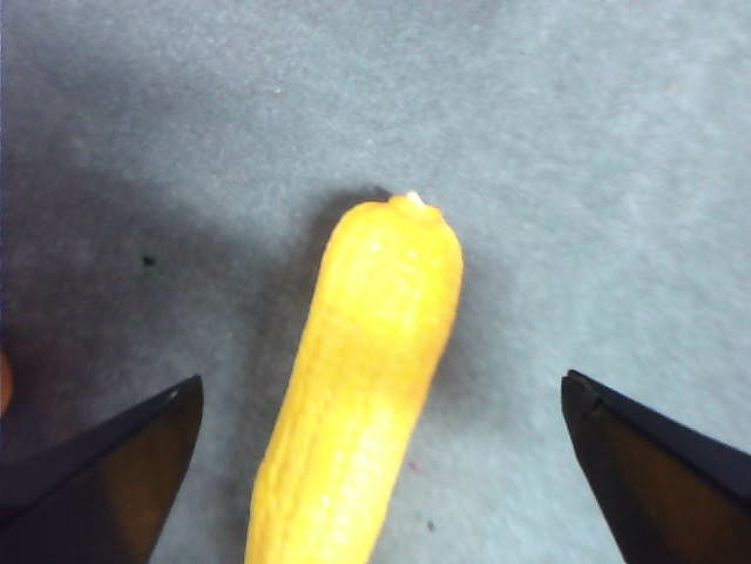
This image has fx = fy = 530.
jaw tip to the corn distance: 1.1 centimeters
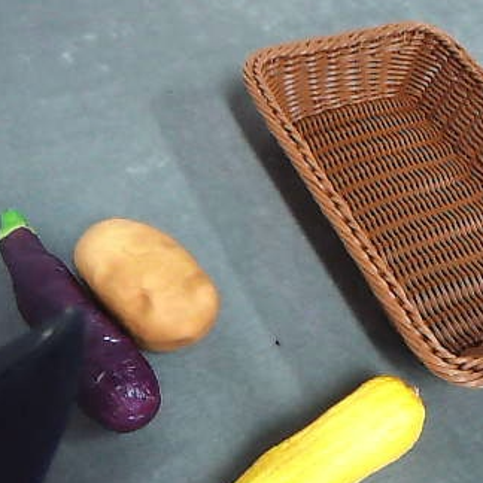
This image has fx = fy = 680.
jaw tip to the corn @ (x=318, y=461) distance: 24.4 centimeters
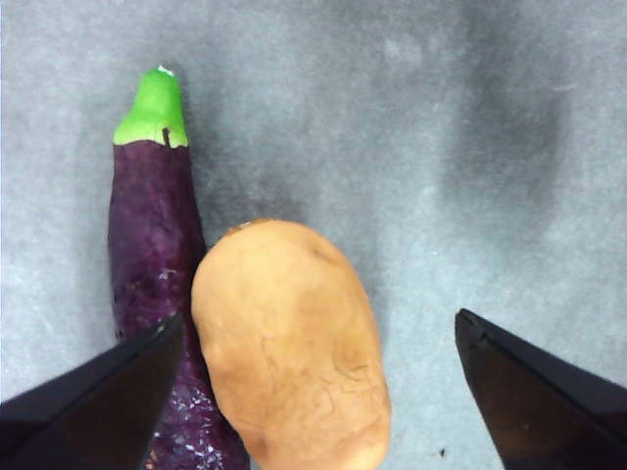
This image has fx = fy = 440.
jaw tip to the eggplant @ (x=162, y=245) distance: 6.4 centimeters
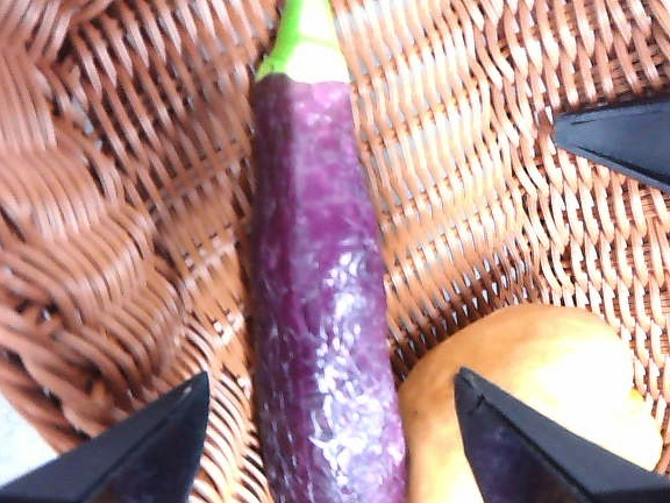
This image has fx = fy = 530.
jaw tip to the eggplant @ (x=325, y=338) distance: 3.5 centimeters
